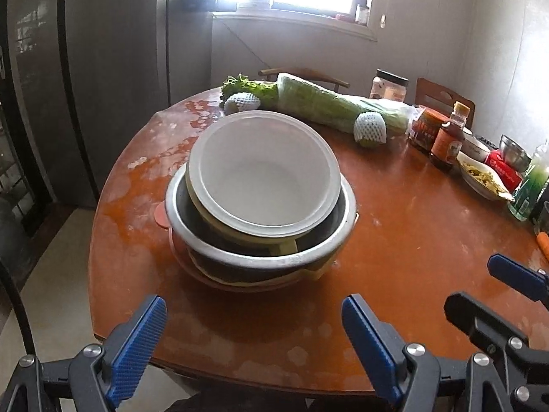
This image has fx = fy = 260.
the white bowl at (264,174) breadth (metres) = 0.109
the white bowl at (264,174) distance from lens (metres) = 0.208
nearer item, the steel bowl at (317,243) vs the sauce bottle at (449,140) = steel bowl
